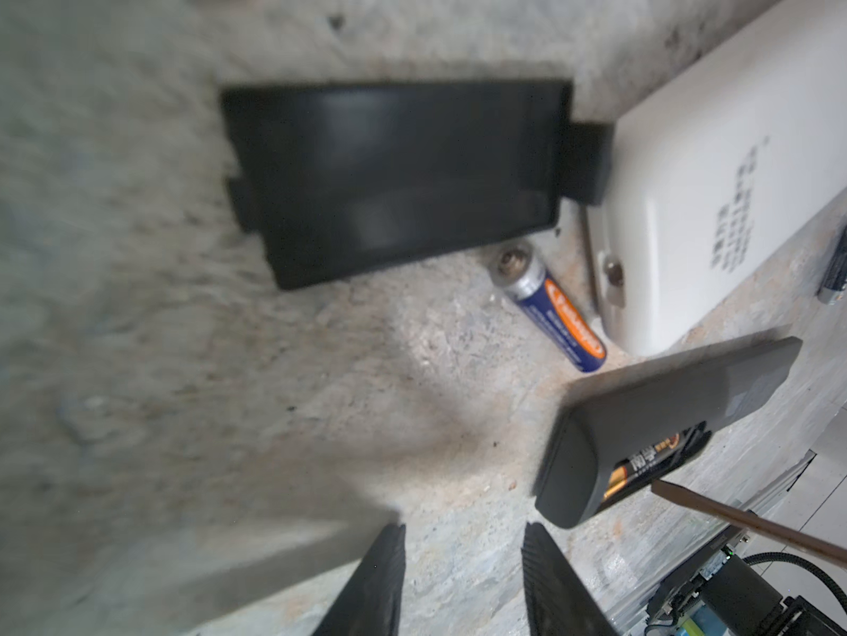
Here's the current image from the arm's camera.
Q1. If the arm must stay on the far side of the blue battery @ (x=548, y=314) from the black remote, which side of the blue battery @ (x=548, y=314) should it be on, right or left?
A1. left

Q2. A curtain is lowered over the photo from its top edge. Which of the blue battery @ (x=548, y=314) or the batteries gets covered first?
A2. the blue battery

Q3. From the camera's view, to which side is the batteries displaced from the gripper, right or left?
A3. right

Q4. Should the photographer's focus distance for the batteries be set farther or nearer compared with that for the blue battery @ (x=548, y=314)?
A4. farther

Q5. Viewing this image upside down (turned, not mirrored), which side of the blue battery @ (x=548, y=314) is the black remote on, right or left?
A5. left

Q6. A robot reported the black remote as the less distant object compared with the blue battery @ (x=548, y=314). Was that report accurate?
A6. no

